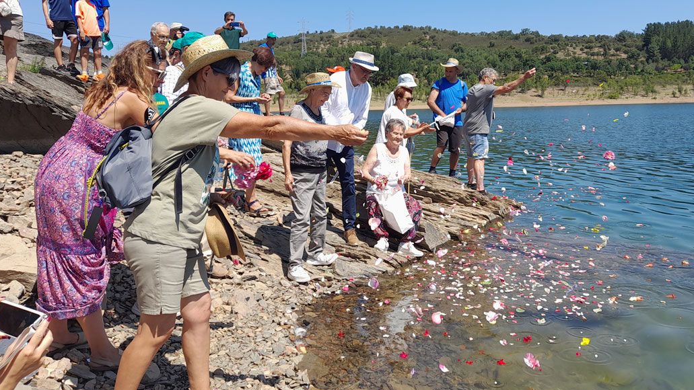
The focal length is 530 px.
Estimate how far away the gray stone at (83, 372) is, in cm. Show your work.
Opposite edges: (67, 371), (96, 376)
Physical span ~ 20.6 cm
Apparent span = sqrt((96 - 67)**2 + (376 - 371)**2) = 29 px
Depth = focal length * physical span / apparent span = 530 * 20.6 / 29 = 376.5 cm
